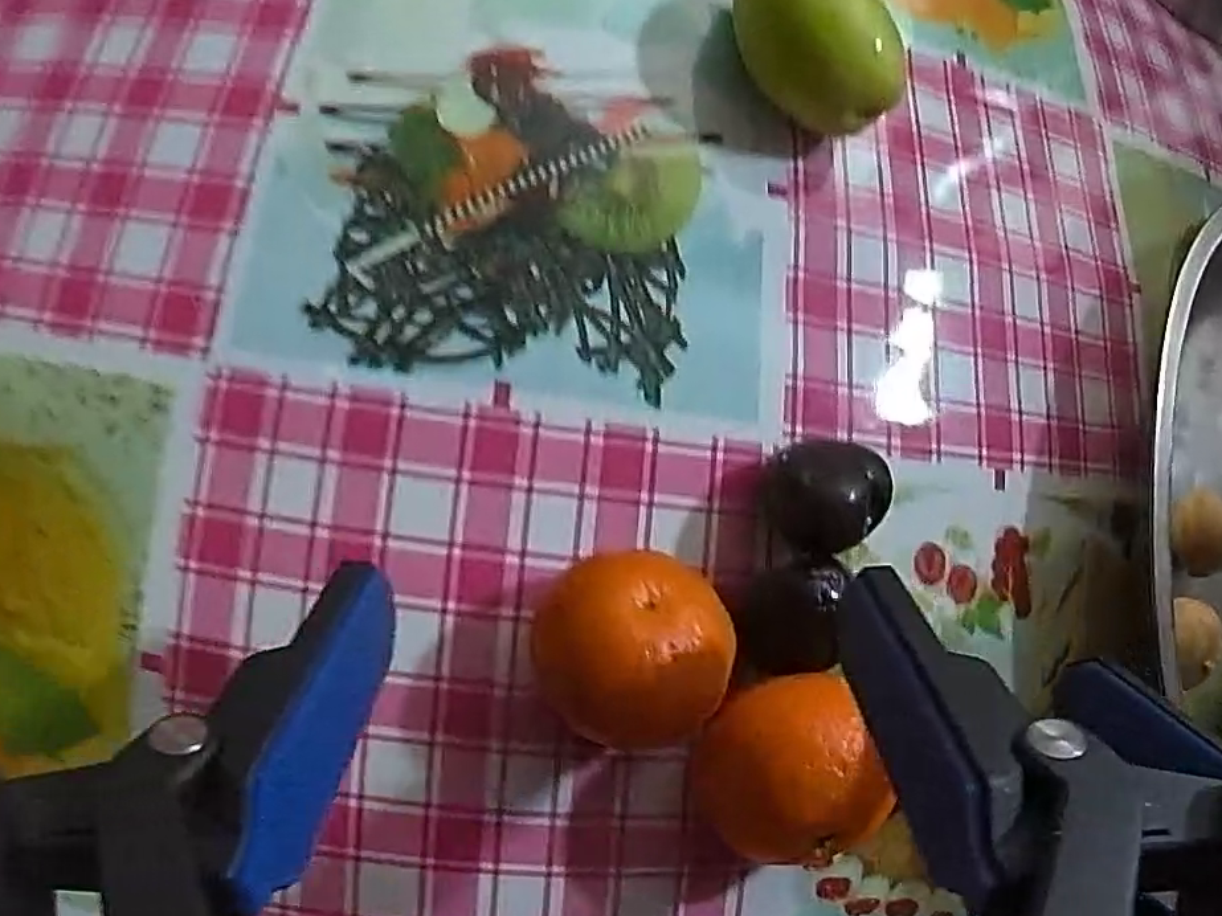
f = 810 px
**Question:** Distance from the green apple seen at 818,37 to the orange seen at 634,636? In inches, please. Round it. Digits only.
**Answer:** 5

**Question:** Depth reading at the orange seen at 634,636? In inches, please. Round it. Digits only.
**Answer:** 5

